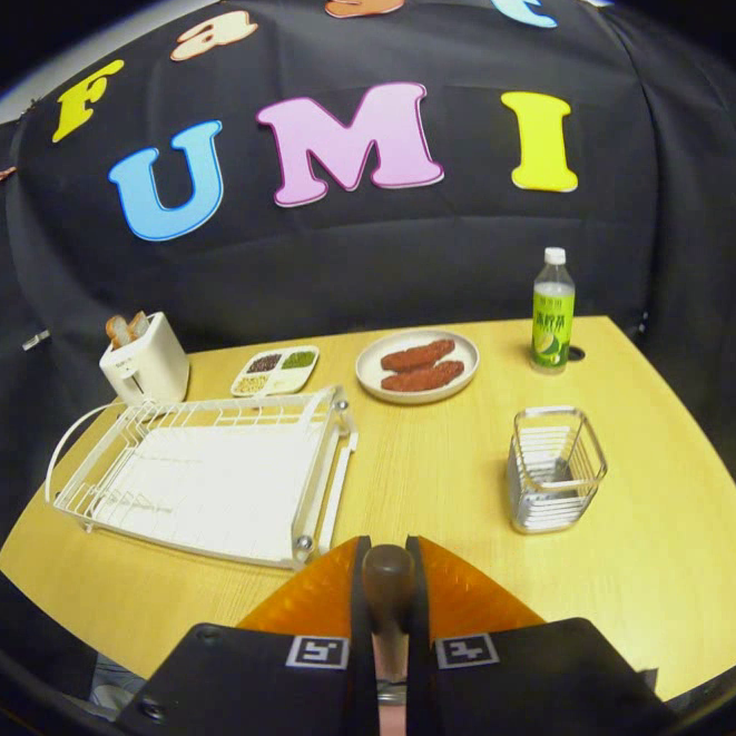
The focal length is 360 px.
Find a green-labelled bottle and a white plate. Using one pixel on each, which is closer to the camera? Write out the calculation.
Green-labelled bottle: at (553, 288), depth ≈ 44.9 cm
White plate: at (410, 339), depth ≈ 64.6 cm
Depths: 44.9 < 64.6
Closer: green-labelled bottle
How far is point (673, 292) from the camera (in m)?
0.677
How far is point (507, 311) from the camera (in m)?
0.795
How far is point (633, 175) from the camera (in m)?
0.553
